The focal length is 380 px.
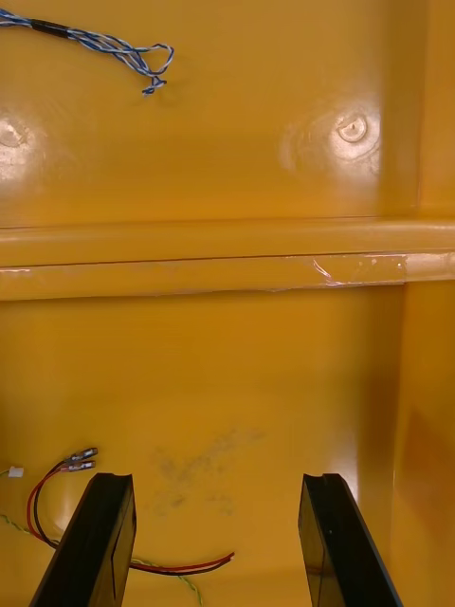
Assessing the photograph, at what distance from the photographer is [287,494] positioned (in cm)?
27.7

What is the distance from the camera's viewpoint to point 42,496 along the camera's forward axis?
258 mm

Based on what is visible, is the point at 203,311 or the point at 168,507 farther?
the point at 168,507

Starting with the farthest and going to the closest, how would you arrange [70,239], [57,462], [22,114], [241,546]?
[241,546]
[57,462]
[22,114]
[70,239]

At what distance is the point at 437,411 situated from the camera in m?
0.241

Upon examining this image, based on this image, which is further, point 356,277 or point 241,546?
point 241,546

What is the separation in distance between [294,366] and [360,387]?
5.3cm

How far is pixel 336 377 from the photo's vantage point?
26.6 cm

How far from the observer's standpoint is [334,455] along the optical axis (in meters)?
0.276

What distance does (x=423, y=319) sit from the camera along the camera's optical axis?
0.822 feet

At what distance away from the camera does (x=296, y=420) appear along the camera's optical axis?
26.8cm

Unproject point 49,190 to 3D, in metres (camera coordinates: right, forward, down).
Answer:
(-0.103, 0.227, -0.069)

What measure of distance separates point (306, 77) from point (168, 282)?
16.1 cm

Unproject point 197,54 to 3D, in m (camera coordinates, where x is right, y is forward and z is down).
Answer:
(-0.013, 0.222, -0.149)

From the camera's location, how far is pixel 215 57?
22.3 cm

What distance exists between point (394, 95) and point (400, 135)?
25 millimetres

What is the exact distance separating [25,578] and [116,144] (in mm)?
308

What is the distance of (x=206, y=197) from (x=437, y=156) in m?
0.153

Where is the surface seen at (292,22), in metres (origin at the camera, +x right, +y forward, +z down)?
(0.044, 0.224, -0.170)

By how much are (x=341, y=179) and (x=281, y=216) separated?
0.153 ft

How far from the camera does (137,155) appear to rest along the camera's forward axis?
228 millimetres

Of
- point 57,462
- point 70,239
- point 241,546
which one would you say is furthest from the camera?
point 241,546
